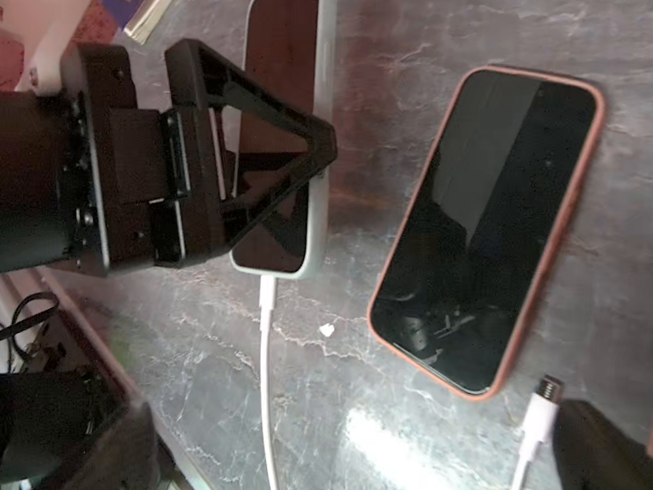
- camera range to point (492, 111): 22.5 cm
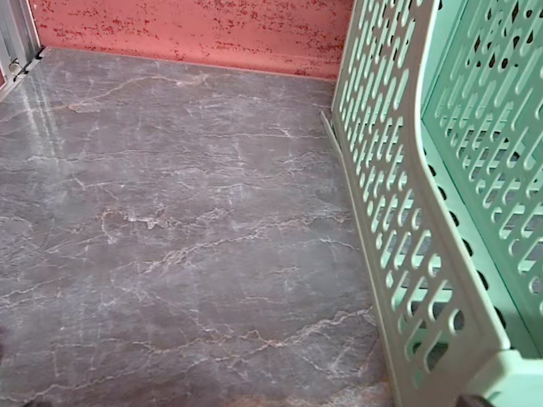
- camera range to point (464, 214): 29.2 cm
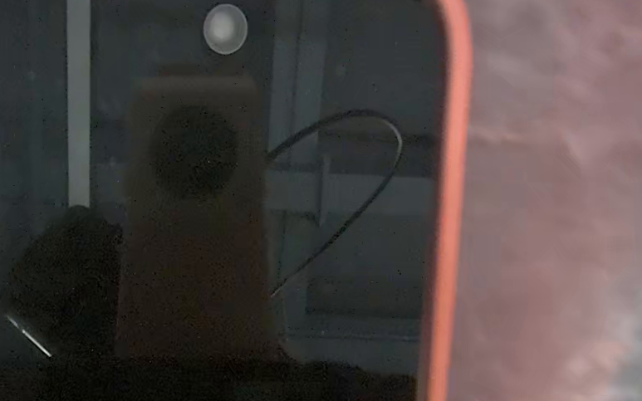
- camera range to point (293, 112): 7.9 cm
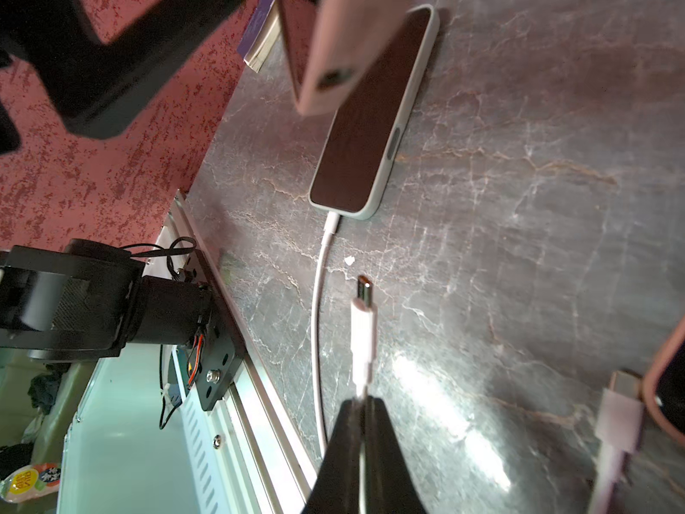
- camera range to point (130, 198): 52.8 cm
